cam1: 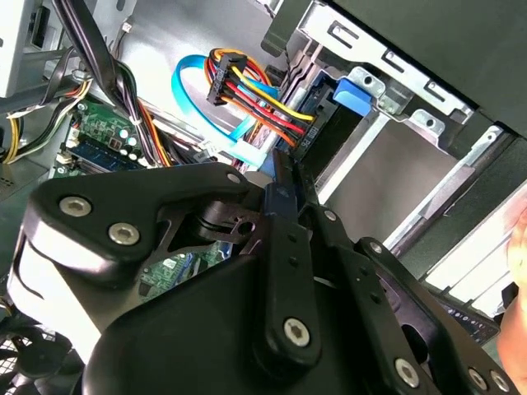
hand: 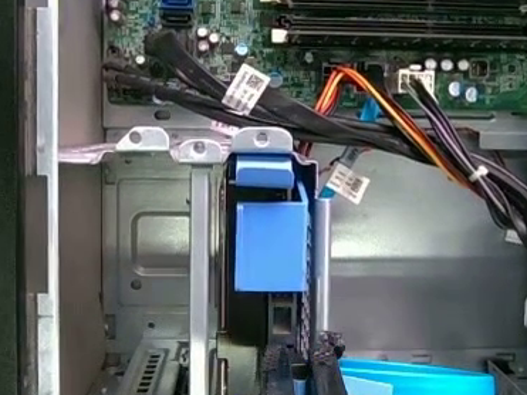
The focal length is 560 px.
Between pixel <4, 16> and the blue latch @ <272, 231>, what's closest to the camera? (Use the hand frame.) Pixel <4, 16>
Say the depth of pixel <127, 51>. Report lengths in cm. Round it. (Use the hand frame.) 29 cm
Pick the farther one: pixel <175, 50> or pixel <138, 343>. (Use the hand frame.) Pixel <138, 343>
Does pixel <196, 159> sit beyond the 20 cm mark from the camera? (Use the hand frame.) No
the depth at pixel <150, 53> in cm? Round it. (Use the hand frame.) 27 cm
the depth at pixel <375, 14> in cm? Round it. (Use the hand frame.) 29 cm
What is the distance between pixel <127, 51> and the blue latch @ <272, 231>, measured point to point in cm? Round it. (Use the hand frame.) 17 cm
